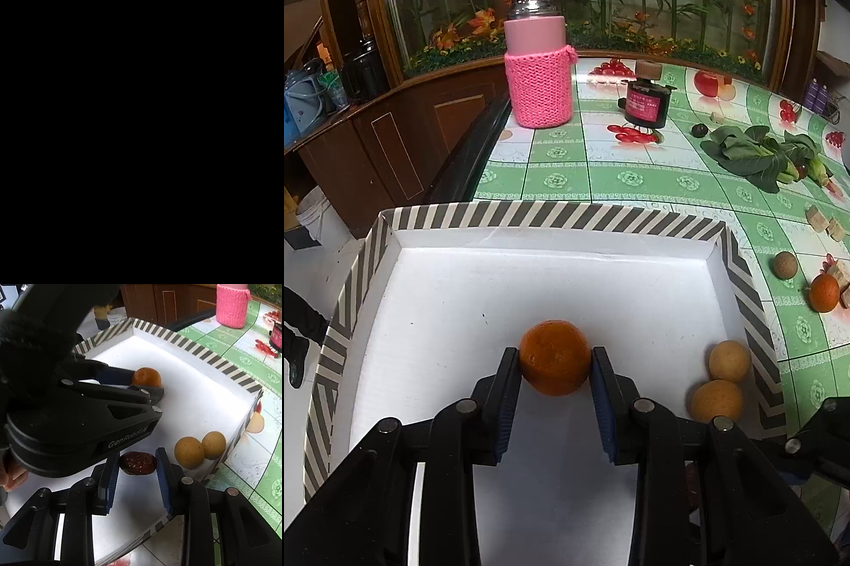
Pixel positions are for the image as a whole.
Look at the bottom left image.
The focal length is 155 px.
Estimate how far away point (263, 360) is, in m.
0.20
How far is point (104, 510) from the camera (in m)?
0.07
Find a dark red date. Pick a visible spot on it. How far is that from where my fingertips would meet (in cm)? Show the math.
Where the fingertips would meet: at (137, 454), depth ~ 12.9 cm
Dark red date: at (137, 463), depth ~ 11.1 cm
Forward = object depth - fingertip depth = 11.1 - 12.9 = -1.8 cm
Right of the fingertips ~ 0.0 cm
Down from the fingertips ~ 0.2 cm
Distance = sqrt(forward**2 + right**2 + down**2) = sqrt((-1.8)**2 + 0.0**2 + 0.2**2) = 1.8 cm
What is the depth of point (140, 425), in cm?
8.1
